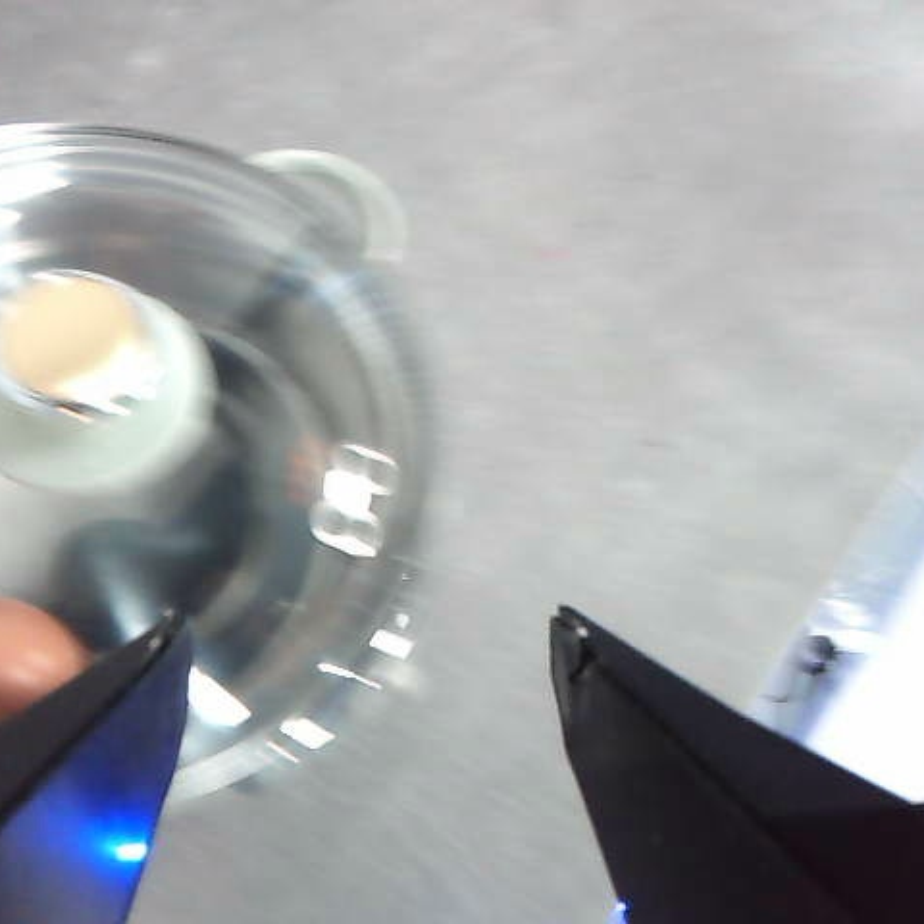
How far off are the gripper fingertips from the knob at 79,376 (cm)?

Around 14.1 centimeters.

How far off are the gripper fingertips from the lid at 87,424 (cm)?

Around 14.5 centimeters.

